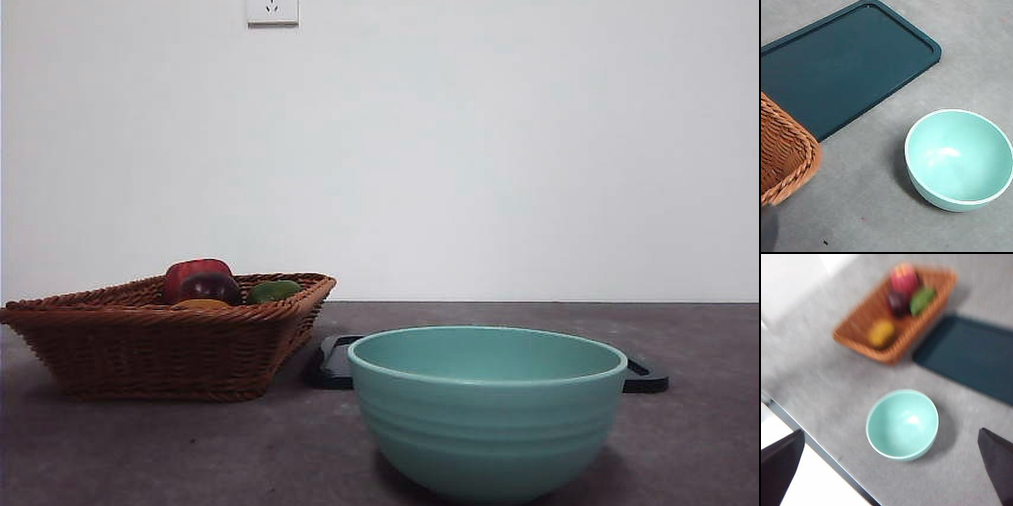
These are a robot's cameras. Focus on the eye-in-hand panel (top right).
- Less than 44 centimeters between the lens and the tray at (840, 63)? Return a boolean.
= false
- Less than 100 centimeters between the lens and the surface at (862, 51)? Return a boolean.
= true
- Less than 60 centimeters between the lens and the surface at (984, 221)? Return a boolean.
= true
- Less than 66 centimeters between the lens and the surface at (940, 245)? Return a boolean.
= true
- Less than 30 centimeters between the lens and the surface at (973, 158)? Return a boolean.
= false
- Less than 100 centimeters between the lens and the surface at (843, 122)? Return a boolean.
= true
